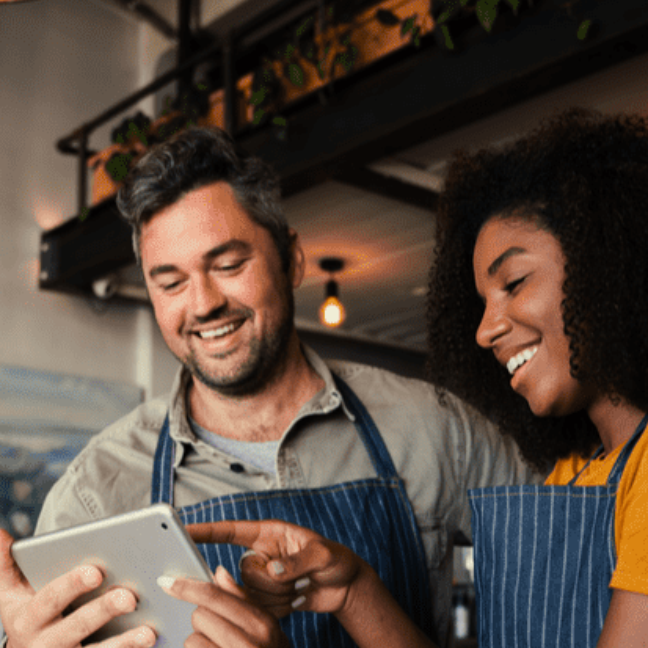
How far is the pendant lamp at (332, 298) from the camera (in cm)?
503.1
